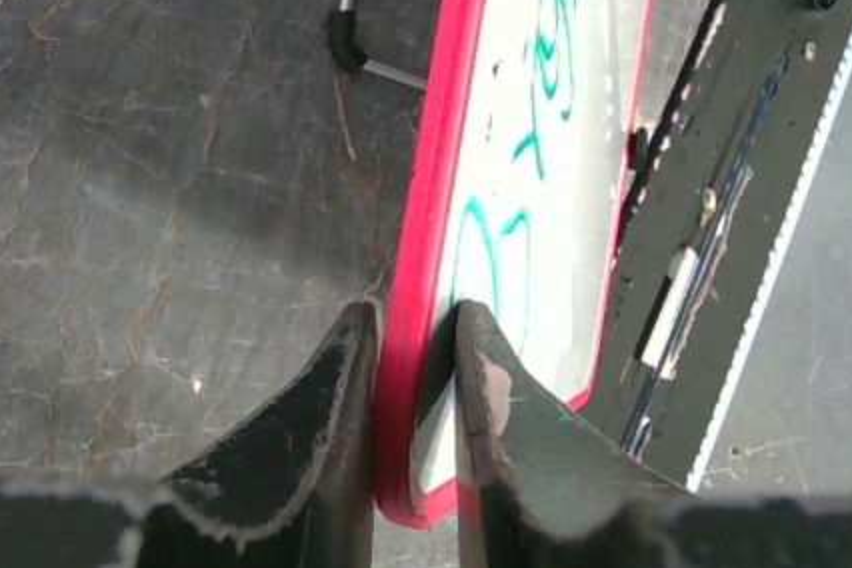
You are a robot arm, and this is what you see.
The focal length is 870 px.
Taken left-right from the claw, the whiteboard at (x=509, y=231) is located 1.8 cm right.
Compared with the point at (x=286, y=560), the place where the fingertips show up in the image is higher.
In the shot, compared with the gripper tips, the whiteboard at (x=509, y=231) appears higher.
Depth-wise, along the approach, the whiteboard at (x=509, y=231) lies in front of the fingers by 2.4 cm.
